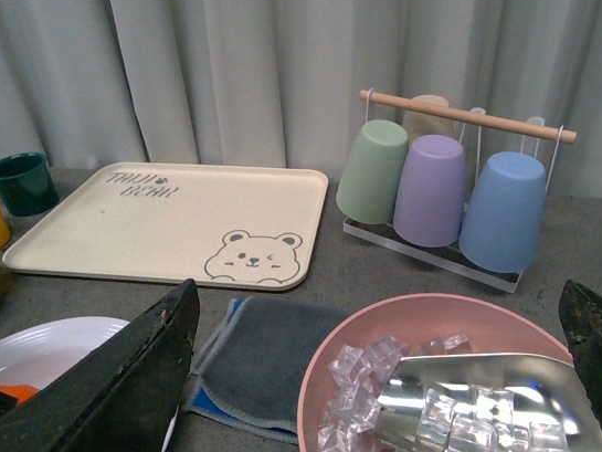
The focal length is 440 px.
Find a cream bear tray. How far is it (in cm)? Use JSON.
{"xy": [219, 226], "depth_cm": 61.0}
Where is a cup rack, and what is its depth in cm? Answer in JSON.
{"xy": [447, 258], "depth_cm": 52.5}
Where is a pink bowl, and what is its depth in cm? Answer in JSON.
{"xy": [415, 318], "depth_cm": 35.9}
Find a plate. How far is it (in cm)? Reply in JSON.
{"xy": [32, 357], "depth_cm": 40.4}
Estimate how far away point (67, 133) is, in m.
0.752
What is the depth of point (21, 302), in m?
0.494
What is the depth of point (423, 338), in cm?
36.1
